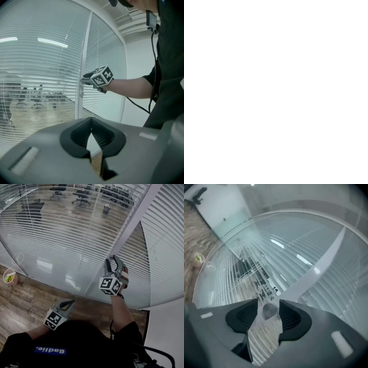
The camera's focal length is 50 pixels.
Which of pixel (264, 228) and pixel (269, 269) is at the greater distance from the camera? Out of pixel (264, 228) and pixel (269, 269), the one further from the camera is pixel (264, 228).
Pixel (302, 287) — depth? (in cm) From where the picture was taken, pixel (302, 287) is about 13 cm away.
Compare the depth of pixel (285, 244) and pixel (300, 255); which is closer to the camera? Between pixel (285, 244) and pixel (300, 255), the lens is nearest to pixel (300, 255).
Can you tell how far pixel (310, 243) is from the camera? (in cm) The camera's distance to pixel (310, 243) comes out to 21 cm.
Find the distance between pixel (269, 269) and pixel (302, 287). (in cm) Pixel (302, 287) lies at a distance from pixel (269, 269) of about 12 cm.
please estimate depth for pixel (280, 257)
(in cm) Measured from the camera, pixel (280, 257) is 20 cm away.
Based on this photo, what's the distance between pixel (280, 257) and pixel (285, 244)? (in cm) The distance separating pixel (280, 257) and pixel (285, 244) is roughly 9 cm.
